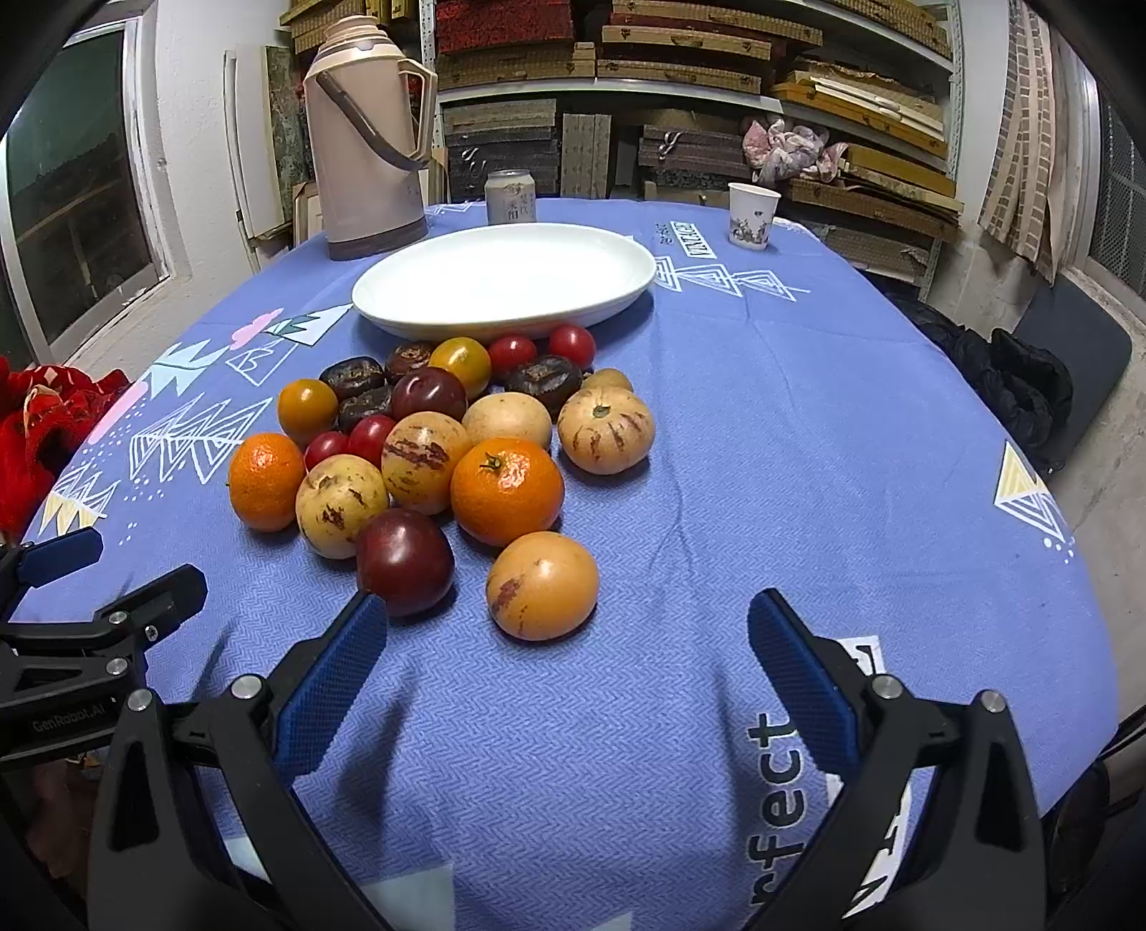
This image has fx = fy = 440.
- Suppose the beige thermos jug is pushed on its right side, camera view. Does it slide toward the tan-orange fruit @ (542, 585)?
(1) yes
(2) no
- (2) no
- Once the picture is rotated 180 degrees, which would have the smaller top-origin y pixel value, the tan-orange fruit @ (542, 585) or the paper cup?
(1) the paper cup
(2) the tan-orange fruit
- (2) the tan-orange fruit
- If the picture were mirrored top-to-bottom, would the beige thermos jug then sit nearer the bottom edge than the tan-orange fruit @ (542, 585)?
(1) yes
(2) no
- (1) yes
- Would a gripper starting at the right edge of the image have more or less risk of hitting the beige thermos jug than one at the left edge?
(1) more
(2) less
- (2) less
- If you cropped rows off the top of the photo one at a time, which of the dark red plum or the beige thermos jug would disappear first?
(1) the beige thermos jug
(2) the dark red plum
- (1) the beige thermos jug
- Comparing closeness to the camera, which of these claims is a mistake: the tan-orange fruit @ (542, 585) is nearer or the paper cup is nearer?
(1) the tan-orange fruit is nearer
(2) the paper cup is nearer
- (2) the paper cup is nearer
